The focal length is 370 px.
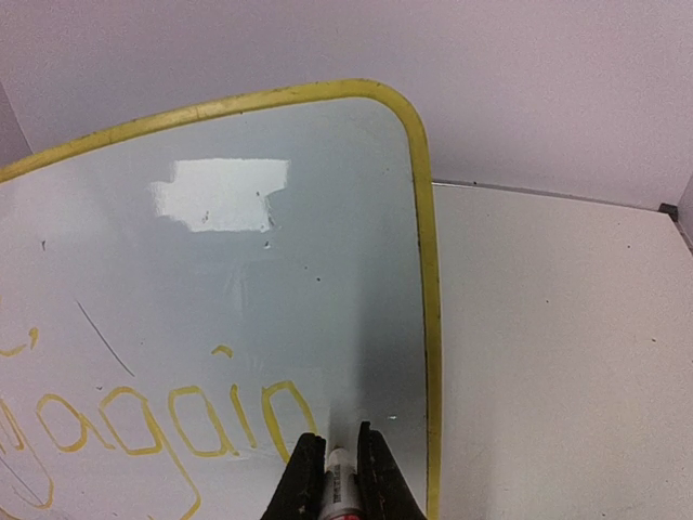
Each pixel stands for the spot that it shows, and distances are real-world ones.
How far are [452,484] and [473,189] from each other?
31.6cm

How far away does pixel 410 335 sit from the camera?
11.7 centimetres

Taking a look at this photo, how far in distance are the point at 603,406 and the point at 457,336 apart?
12.8 cm

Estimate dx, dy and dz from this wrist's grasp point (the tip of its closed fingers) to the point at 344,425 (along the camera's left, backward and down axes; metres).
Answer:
(0.000, -0.030, 0.007)

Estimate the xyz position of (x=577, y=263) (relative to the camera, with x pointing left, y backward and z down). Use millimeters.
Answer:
(-231, -310, 2)

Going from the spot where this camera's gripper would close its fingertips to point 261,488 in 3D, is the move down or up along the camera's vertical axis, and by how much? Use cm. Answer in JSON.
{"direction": "down", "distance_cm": 4.0}

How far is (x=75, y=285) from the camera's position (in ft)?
0.364

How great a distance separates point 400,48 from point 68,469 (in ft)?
1.486

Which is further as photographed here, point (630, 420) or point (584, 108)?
point (584, 108)

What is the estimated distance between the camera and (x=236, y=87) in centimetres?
42.9

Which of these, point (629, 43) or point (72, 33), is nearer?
point (629, 43)

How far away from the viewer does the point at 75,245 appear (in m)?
0.107

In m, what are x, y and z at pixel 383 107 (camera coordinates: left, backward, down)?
(-0.013, -0.100, -0.044)

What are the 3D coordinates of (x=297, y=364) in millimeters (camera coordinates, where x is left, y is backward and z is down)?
(14, -118, 34)

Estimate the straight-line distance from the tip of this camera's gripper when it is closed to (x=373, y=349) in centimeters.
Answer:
3.4

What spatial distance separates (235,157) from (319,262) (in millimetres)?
40

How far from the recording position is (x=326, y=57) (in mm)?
382

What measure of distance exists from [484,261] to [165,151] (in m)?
0.290

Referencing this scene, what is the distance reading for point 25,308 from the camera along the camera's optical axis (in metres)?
0.113

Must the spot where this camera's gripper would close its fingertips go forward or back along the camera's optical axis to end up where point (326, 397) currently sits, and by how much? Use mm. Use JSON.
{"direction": "forward", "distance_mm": 28}

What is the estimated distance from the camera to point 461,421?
22.1cm

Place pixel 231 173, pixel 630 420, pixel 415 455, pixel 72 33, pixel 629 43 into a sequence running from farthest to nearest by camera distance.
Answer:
pixel 72 33
pixel 629 43
pixel 630 420
pixel 415 455
pixel 231 173

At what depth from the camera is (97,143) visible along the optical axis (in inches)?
3.91

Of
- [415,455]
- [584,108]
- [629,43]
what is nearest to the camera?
[415,455]

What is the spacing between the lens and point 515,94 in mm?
361

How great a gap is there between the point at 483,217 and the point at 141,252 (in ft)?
1.108

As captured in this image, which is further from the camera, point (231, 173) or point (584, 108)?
point (584, 108)
